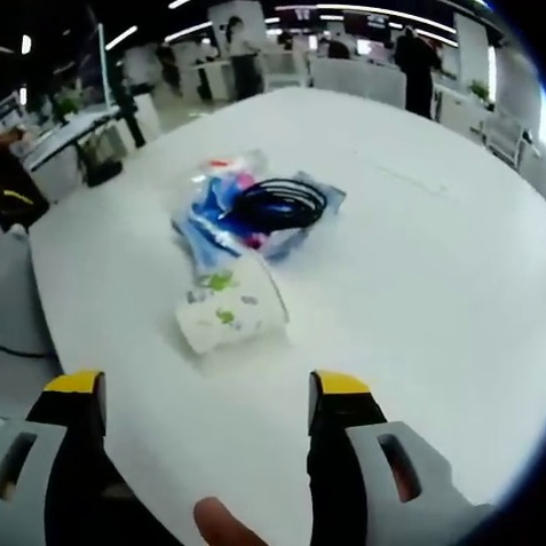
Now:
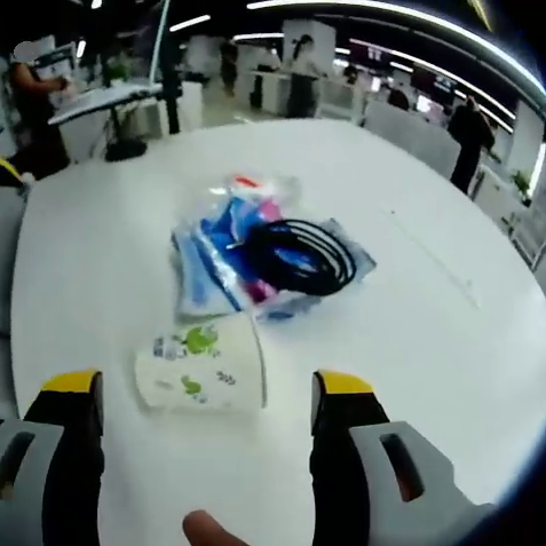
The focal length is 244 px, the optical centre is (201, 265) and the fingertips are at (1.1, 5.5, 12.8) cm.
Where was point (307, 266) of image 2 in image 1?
[287, 211]
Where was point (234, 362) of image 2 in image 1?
[251, 286]
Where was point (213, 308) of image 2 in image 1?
[222, 265]
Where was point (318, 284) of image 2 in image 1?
[300, 220]
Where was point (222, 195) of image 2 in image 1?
[202, 180]
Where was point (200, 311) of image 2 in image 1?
[213, 270]
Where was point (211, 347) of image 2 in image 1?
[230, 281]
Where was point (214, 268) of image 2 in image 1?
[214, 236]
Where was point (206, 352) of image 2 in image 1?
[228, 286]
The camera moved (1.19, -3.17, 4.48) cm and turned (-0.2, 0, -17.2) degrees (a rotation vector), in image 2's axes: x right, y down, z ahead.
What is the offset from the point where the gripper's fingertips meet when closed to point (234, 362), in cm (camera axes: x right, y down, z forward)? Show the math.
Same point in image 1: (251, 286)
Lens distortion: too large to triangulate
Depth by eye: about 13.4 cm
Right of the camera: about 1.9 cm
Down from the camera: about 5.7 cm
Offset = (right, down, depth) - fingertips = (1.9, 5.7, 13.4) - (1.1, 5.5, 12.8) = (0.8, 0.2, 0.6) cm
Between the fingers? maybe
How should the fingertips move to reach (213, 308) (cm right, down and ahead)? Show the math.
Same point in image 1: (222, 265)
Lens distortion: small
With the camera's turn undone = (222, 265) rotated by (0.2, 0, 17.2) degrees = (221, 270)
Disparity in y = 270 - 308 = -38 px
Pixels from centre = 270 - 265 = 5 px
Depth = (focal length * move down - pixels from centre * move ahead) / disparity = (244 * (-3.17) - 5 * 4.48) / (-38) = (-773.48 - 22.4) / (-38) = -795.88 / (-38) = 20.9 cm
Right of the camera = (x - centre x) * depth / focal length = (213 - 201) * 20.9 / 244 = 1.0 cm
Down from the camera = (y - centre y) * depth / focal length = (308 - 265) * 20.9 / 244 = 3.7 cm
Offset = (right, down, depth) - fingertips = (1.0, 3.7, 20.9) - (1.1, 5.5, 12.8) = (-0.1, -1.8, 8.1) cm
Between the fingers? no
